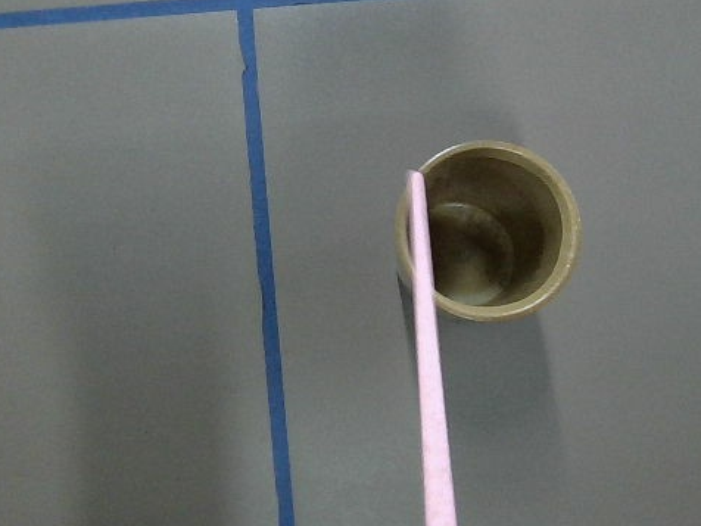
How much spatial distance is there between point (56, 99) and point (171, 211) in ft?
0.333

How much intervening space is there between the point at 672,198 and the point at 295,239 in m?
0.243

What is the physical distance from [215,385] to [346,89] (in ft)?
0.671

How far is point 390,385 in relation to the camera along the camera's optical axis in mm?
428

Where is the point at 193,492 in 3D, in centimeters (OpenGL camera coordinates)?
(-9.6, -14.2, -42.8)

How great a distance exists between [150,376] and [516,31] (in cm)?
31.9

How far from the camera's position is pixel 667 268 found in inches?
16.78

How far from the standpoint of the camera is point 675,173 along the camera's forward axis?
1.405 ft

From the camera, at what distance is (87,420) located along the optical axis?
43.0 cm

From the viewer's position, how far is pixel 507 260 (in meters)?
0.413

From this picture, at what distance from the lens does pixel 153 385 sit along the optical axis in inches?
16.94

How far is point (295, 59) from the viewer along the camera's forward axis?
437 mm

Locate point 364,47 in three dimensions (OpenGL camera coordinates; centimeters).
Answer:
(0.9, 13.8, -43.6)

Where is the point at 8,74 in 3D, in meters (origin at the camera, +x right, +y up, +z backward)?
(-0.216, 0.119, -0.439)

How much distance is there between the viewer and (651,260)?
0.427 m

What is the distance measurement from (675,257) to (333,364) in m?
0.229

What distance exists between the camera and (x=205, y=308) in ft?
1.416

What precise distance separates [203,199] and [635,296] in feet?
0.921
